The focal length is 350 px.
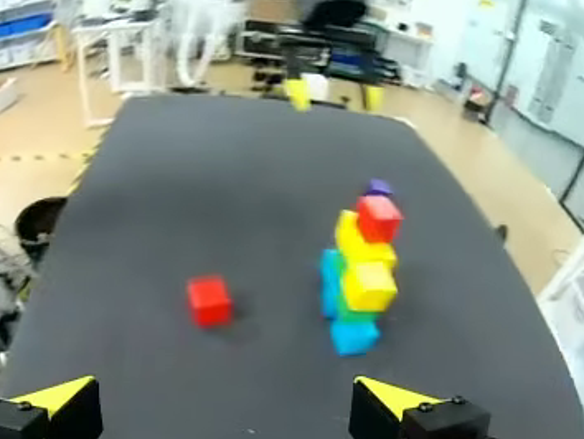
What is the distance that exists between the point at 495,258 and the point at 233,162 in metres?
0.45

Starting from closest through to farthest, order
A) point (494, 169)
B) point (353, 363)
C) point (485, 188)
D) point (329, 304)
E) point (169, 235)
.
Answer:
point (353, 363)
point (329, 304)
point (169, 235)
point (485, 188)
point (494, 169)

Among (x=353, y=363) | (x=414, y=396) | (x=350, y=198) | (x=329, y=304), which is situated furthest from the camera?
(x=350, y=198)

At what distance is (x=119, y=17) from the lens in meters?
1.78

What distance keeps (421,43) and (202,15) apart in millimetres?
2885

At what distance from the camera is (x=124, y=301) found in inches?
12.03

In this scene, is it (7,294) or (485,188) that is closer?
(7,294)

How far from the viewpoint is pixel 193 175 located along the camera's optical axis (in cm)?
48.8

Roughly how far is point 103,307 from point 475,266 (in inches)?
19.20

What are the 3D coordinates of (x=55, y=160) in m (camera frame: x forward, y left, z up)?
(1.722, 1.387, 0.395)

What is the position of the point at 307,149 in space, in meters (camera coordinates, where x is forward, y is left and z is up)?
(0.614, -0.030, 0.125)

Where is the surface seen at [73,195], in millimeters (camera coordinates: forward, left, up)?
(408, 293, 40)

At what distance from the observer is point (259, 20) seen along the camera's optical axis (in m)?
3.06

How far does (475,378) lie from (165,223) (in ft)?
1.32

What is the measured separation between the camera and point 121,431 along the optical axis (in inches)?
8.28

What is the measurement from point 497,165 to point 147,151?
3.36m

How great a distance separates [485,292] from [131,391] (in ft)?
1.47

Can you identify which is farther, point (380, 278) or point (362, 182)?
point (362, 182)

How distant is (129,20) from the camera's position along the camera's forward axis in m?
1.75

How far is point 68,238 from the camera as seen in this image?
0.35 meters

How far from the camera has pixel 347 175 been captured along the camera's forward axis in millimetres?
568

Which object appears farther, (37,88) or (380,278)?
(37,88)

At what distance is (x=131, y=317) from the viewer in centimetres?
29.3
